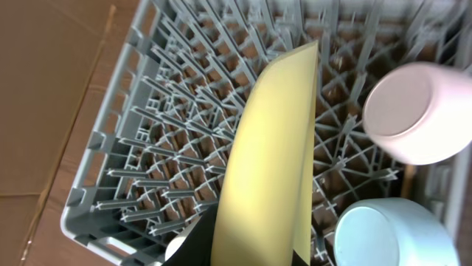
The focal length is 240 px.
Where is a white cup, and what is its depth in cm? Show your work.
Position in the image: (418, 103)
Endpoints: (417, 63), (417, 164)
Apparent span = 164 − 63 = 101 px
True span ≈ 11.0 cm
Depth = focal length × true span / apparent span = 240 × 11.0 / 101 = 26.1 cm
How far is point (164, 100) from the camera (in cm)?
46.5
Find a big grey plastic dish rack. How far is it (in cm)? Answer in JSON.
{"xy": [192, 63], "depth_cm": 45.0}
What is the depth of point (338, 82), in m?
0.37
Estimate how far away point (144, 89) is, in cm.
45.6
